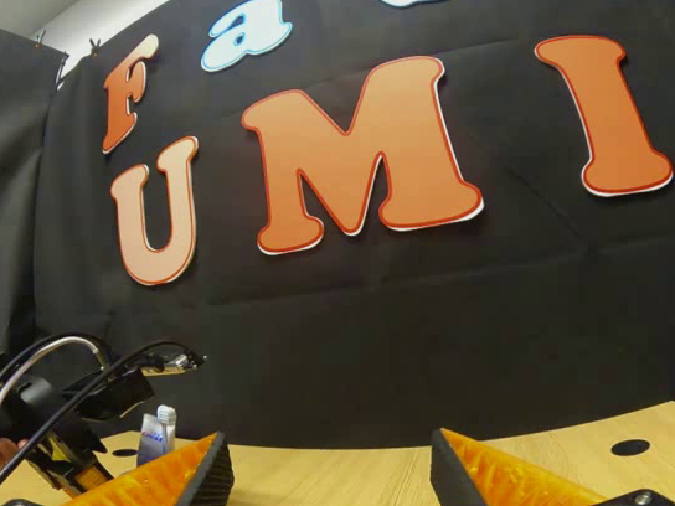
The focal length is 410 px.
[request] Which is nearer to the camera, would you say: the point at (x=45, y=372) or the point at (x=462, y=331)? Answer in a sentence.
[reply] The closer one is the point at (x=462, y=331).
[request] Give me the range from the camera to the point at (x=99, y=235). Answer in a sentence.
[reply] The depth is 89.9 cm.
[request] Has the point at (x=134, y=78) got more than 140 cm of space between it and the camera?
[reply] no
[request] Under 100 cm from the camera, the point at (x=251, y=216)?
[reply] yes
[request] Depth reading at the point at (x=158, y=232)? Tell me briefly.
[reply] Roughly 81.3 cm from the viewpoint.
